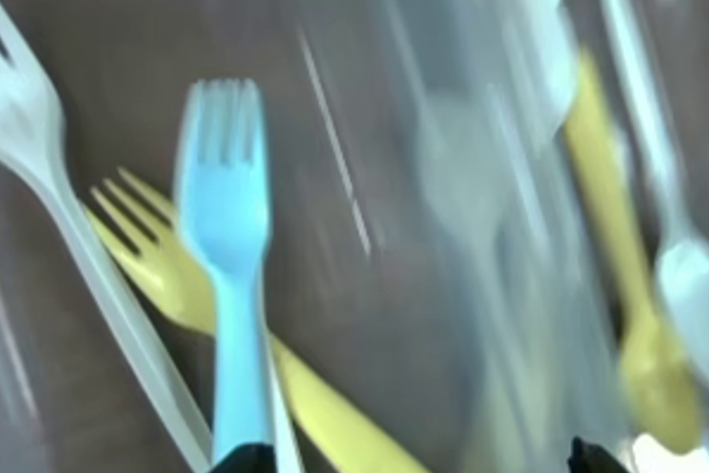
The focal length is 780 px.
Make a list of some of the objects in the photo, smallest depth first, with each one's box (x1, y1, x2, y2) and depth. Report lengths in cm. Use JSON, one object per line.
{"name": "blue plastic fork", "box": [176, 81, 274, 461], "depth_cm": 22.2}
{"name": "yellow plastic spoon", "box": [564, 52, 702, 454], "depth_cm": 28.2}

